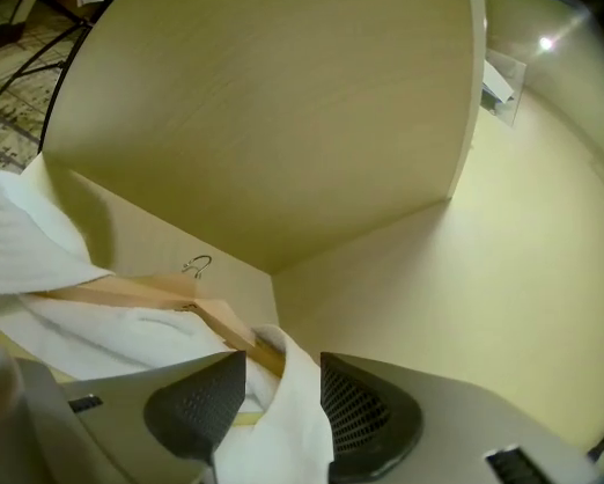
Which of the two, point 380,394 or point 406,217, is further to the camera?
point 406,217

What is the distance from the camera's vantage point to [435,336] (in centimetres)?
29.8

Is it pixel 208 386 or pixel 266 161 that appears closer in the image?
pixel 208 386

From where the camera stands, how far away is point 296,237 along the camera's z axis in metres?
0.43

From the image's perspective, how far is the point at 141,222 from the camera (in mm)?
253

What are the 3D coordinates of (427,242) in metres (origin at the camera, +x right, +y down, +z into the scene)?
(0.305, -0.005, 0.387)

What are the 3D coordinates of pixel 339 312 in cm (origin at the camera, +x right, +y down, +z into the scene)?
(9.6, 17.1, 41.2)

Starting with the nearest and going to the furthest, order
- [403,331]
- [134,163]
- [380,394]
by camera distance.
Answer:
[380,394]
[134,163]
[403,331]

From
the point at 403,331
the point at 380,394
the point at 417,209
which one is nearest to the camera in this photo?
the point at 380,394

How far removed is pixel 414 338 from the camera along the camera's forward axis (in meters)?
0.32

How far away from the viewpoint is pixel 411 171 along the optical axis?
33.1 centimetres

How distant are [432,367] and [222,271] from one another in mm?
513

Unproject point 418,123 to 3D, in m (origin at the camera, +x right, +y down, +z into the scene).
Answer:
(0.191, -0.196, 0.240)

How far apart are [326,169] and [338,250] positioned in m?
0.24

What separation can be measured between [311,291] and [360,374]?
414 millimetres

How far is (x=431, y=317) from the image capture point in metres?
0.32

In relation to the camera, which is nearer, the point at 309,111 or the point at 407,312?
the point at 309,111

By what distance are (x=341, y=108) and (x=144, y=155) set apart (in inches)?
11.54

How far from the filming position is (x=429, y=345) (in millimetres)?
295

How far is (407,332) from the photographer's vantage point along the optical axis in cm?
32.6

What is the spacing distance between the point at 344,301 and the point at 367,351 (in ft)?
0.43

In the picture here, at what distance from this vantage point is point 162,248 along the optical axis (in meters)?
0.28

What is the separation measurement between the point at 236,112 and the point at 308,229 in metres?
0.28
